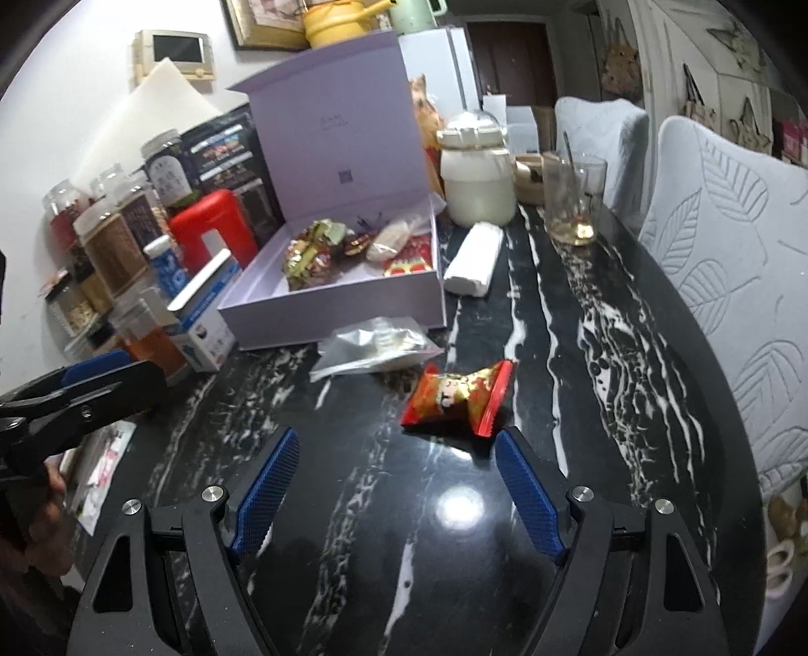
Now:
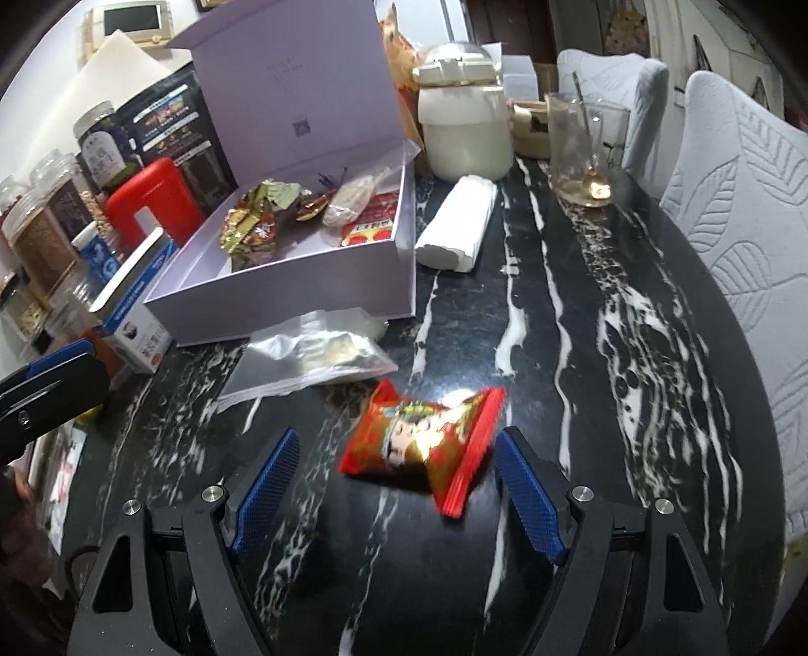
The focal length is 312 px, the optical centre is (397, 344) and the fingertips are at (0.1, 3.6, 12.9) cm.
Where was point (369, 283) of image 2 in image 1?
[411, 302]
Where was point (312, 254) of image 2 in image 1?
[362, 280]
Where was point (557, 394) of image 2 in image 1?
[548, 373]
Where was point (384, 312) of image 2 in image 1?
[424, 323]
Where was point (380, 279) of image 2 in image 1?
[420, 299]
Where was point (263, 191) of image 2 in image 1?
[322, 228]
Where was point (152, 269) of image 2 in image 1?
[221, 283]
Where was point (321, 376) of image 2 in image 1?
[391, 356]
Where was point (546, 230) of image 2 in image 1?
[541, 265]
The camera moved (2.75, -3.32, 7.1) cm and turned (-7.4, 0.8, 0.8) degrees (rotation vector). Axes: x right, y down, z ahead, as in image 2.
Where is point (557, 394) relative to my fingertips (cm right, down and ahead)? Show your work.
Match in image 1: (548, 373)
Lens distortion: large, but it has little effect on this depth
Corrected for the turn = (548, 373) rotated by (7.4, -0.8, -0.8) degrees = (542, 330)
Shift in y = 330 − 394 = -64 px
Pixels from centre = 330 − 344 = -14 px
Depth = (focal length × move down − pixels from centre × move ahead) ÷ shift = (312 × (-3.32) − (-14) × 7.1) ÷ (-64) = (-1035.84 − (-99.4)) ÷ (-64) = -936.44 ÷ (-64) = 14.6 cm
Right of the camera ≈ 8.3 cm
Down from the camera ≈ 2.7 cm
From the fingertips = (right, down, depth) − fingertips = (8.3, 2.7, 14.6) − (0.1, 3.6, 12.9) = (8.2, -0.9, 1.7) cm
Would closing now pinch that exact spot? no
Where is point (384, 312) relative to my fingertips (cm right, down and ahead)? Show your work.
Match in image 1: (424, 323)
Lens distortion: small
Corrected for the turn = (424, 323) rotated by (7.4, -0.8, -0.8) degrees = (419, 282)
Shift in x = 419 − 384 = 35 px
Pixels from centre = 419 − 397 = 22 px
Depth = (focal length × move right − pixels from centre × move ahead) ÷ shift = (312 × 2.75 − 22 × 7.1) ÷ 35 = (858 − 156.2) ÷ 35 = 701.8 ÷ 35 = 20.1 cm
Right of the camera = (x − centre x) × depth ÷ focal length = (384 − 397) × 20.1 ÷ 312 = -0.8 cm
Down from the camera = (y − centre y) × depth ÷ focal length = (312 − 344) × 20.1 ÷ 312 = -2.1 cm
From the fingertips = (right, down, depth) − fingertips = (-0.8, -2.1, 20.1) − (0.1, 3.6, 12.9) = (-0.9, -5.7, 7.2) cm
Would closing now pinch that exact spot? no
